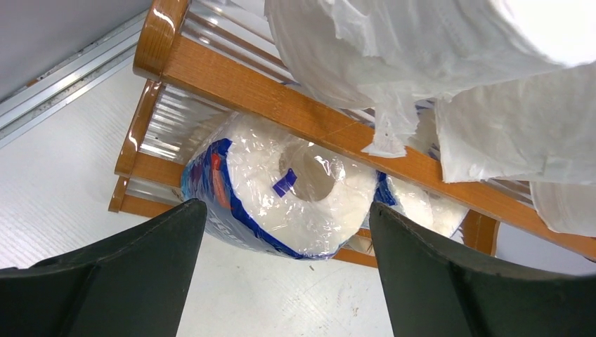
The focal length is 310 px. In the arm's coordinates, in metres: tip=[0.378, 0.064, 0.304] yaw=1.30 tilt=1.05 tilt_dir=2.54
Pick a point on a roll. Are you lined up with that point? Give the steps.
Roll: pixel (286, 192)
Where the gripper would land if lowered vertically: (269, 205)
Offset right in the picture ~ 0.011 m
Offset up in the picture ~ 0.007 m
Picture right, in the arm's axes = (cos(yaw), sin(yaw)) = (cos(1.30), sin(1.30)) = (0.267, 0.964)
Picture up, in the arm's axes = (-sin(yaw), cos(yaw)) = (-0.964, 0.267)
Move = offset right * picture right + offset up * picture up = 0.011 * (0.267, 0.964) + 0.007 * (-0.964, 0.267) = (-0.004, 0.012) m
New position = tip + move = (0.378, 0.064) + (-0.004, 0.012) = (0.374, 0.076) m
Length of the move = sqrt((-0.004)**2 + 0.012**2) = 0.013 m
Lined up (within 0.02 m)? 0.013 < 0.02, so yes
